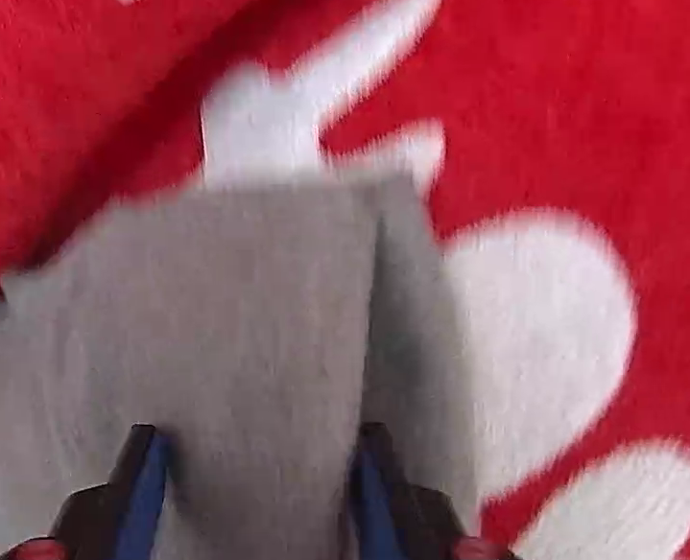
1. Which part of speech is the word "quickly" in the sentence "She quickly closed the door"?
An adverb
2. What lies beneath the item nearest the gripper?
A red and white patterned textile
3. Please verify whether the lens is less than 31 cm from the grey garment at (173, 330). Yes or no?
yes
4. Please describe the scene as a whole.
A grey piece of cloth is positioned between the two dark and blue jaws of a gripper at the bottom of the view. Behind it is a bright red, plush-looking textile with large white shapes. The picture is somewhat blurred.
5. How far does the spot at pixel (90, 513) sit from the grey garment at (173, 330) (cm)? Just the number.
7
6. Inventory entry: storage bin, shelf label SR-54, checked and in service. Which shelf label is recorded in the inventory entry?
SR-54
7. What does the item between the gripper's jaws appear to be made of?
It appears to be made of soft woven or knitted fabric.
